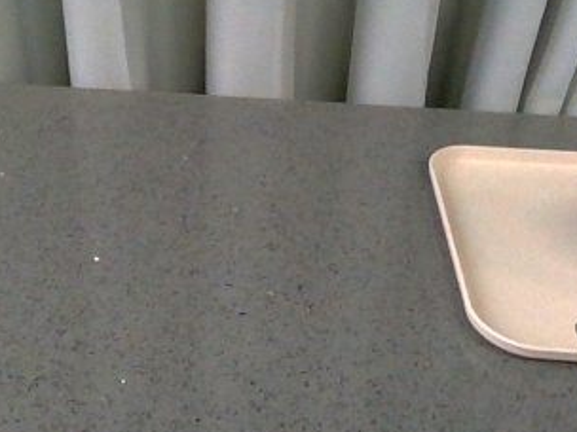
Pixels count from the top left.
Where along the depth axis is pixel column 363, row 385, counting from the camera? Round it.
0.41m

Taking depth into account, what's the distance between pixel column 54, row 107 and pixel column 152, row 141? Round it.
0.11m

what depth is pixel column 279, row 427 at
Round it.
0.38m

is pixel column 54, row 107 closer than 0.3m to the camera
Answer yes or no.
No

Give an estimate of the distance between pixel column 279, row 427 and pixel column 133, row 50. Round it.
0.40m

Estimate how far from the lens pixel column 65, row 264 is. Round it.
0.48m

